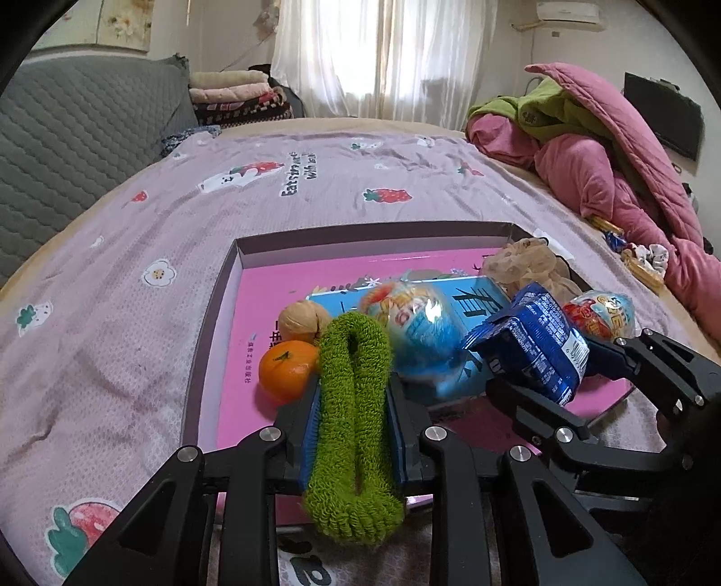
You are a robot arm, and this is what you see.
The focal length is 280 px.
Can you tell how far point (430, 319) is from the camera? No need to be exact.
13 centimetres
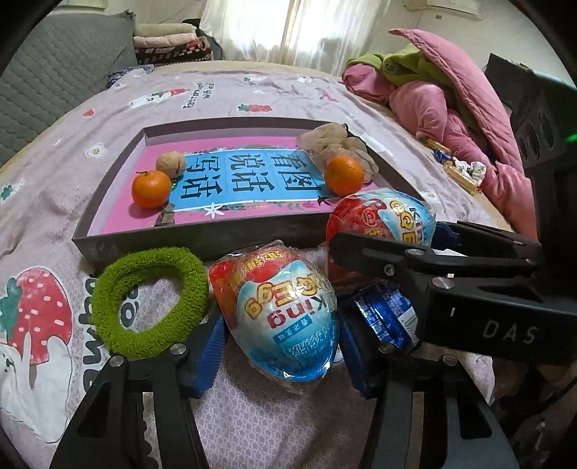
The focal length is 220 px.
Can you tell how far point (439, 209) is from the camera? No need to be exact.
26 centimetres
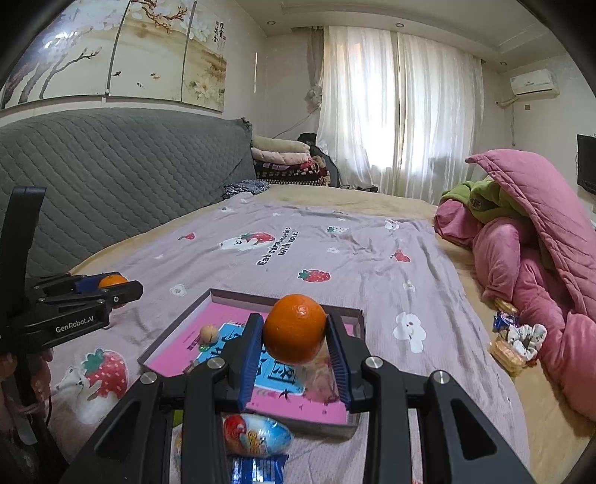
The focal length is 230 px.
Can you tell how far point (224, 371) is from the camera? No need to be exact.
7 centimetres
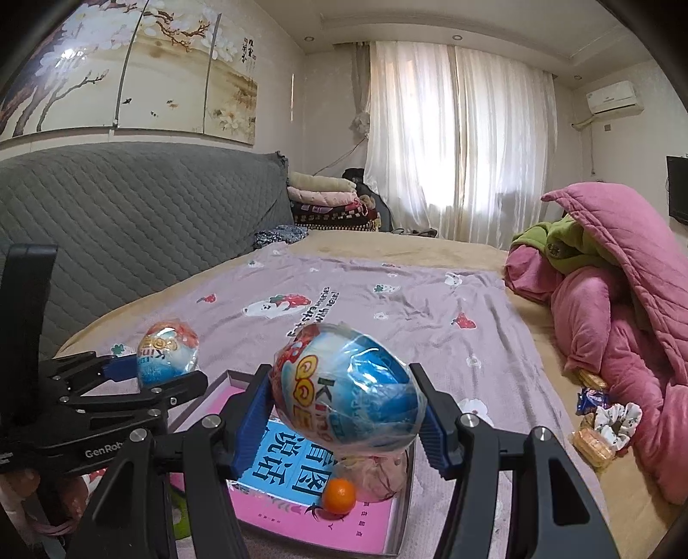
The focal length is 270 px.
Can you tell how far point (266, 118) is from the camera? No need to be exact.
174 centimetres
